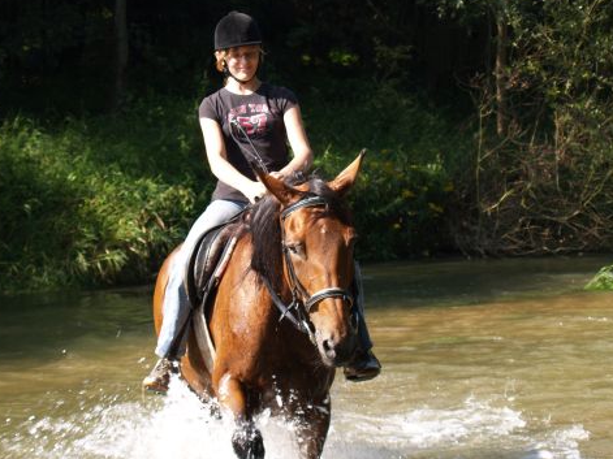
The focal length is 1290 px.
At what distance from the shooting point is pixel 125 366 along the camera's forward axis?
1138 centimetres

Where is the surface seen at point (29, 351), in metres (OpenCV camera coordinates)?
(-2.65, 1.17, 12.23)

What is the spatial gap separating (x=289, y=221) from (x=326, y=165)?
15.2m

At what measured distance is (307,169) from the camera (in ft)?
21.7

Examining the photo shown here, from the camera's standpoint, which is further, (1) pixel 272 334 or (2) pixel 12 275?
(2) pixel 12 275

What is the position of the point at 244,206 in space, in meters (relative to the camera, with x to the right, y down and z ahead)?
(-0.35, -0.13, 7.19)

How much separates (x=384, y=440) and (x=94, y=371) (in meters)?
3.71

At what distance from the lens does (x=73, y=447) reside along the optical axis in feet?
26.8

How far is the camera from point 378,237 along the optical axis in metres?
20.8

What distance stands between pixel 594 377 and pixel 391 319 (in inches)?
160

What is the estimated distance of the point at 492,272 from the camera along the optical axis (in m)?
18.5

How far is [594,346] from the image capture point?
11533 mm

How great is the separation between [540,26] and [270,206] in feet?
53.0

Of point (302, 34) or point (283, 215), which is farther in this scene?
point (302, 34)

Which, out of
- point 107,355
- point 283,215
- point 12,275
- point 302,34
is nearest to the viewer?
point 283,215

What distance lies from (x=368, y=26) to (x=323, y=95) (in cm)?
244

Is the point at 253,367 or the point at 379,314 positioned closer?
the point at 253,367

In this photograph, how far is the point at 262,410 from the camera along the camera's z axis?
6.32m

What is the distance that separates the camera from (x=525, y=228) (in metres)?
20.9

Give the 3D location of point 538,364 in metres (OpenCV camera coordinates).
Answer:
(1.94, 1.13, 10.81)

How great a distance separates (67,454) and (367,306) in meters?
7.45

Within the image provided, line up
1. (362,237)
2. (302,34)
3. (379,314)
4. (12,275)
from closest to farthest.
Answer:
(379,314), (12,275), (362,237), (302,34)

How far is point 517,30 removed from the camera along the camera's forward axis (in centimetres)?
2164
